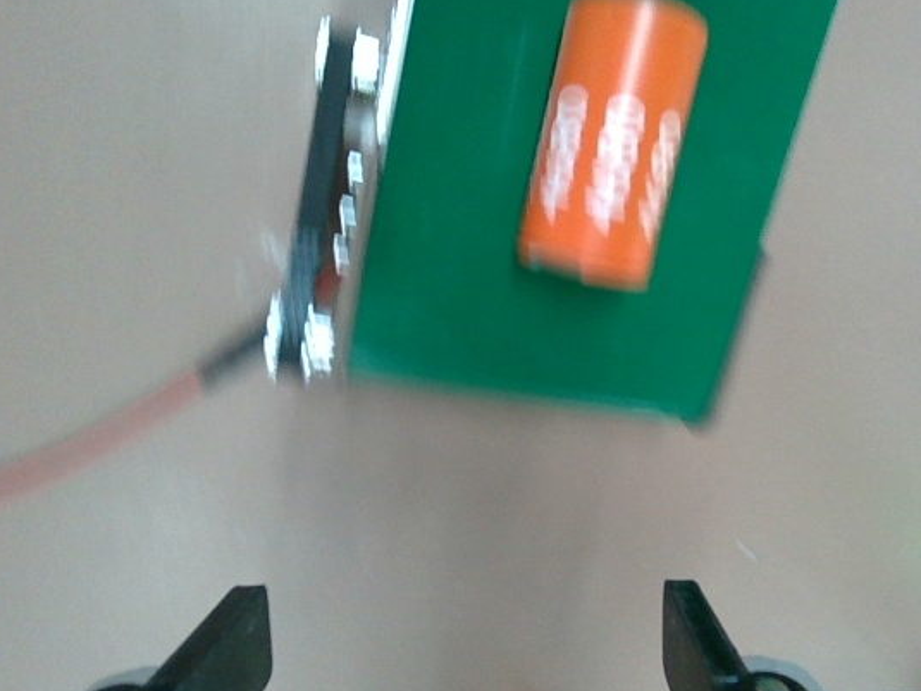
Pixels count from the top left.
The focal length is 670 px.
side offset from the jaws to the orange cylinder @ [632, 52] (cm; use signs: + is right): 5
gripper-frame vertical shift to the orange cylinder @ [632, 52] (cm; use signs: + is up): 15
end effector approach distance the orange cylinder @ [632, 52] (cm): 5
